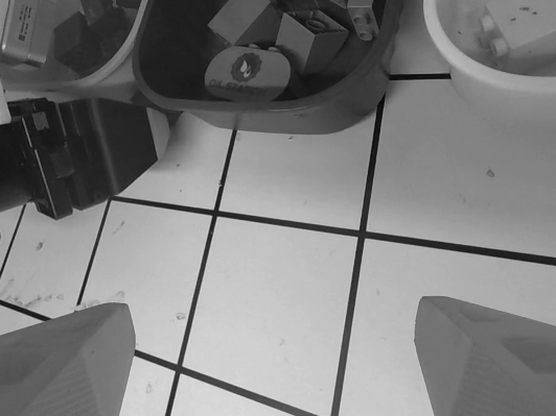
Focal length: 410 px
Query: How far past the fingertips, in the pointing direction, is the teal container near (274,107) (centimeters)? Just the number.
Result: 13.1
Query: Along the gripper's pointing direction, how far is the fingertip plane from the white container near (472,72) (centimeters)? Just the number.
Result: 10.5
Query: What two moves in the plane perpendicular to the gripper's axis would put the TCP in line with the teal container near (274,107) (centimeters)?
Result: right: 0.3 and up: 0.8
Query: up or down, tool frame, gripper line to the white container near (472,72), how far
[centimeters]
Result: up: 3.2
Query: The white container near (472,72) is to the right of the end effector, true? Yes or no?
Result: Yes.
